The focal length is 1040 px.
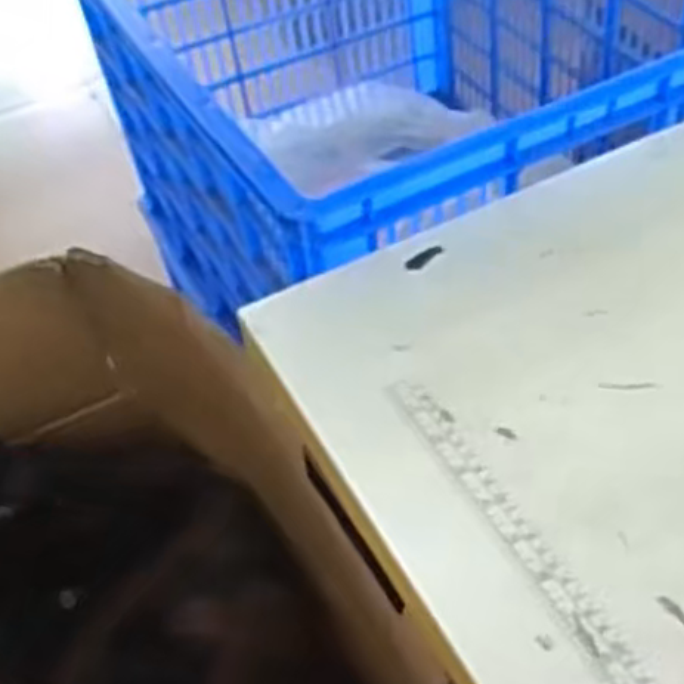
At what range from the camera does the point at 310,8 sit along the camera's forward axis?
4.399 ft

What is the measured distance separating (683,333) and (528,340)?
9.4 cm

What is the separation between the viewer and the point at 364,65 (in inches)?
55.92

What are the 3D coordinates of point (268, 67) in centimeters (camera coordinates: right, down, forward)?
(-9.5, -35.7, 135.4)

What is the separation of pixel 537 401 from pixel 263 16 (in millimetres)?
872

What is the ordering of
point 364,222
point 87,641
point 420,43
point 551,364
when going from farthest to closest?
1. point 420,43
2. point 87,641
3. point 364,222
4. point 551,364

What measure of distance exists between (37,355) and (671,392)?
2.655 ft

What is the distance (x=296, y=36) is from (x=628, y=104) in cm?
70.2

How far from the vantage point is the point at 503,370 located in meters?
0.612

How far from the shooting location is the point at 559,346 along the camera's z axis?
621mm

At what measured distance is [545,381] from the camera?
60.3 centimetres

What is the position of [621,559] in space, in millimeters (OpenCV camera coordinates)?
(140, 109, 510)

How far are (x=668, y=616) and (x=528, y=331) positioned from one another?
0.679ft

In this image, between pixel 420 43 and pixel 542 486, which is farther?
pixel 420 43

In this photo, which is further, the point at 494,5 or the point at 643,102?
the point at 494,5

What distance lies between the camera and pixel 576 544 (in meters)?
0.520

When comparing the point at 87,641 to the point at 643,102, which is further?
the point at 87,641

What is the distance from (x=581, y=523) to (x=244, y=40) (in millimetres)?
952

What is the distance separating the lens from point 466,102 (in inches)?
57.90

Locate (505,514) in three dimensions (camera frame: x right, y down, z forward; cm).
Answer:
(8.6, 9.0, 53.8)

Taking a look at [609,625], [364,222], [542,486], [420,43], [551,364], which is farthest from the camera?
[420,43]

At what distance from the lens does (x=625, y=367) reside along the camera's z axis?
601mm

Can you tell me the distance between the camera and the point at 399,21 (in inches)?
55.22
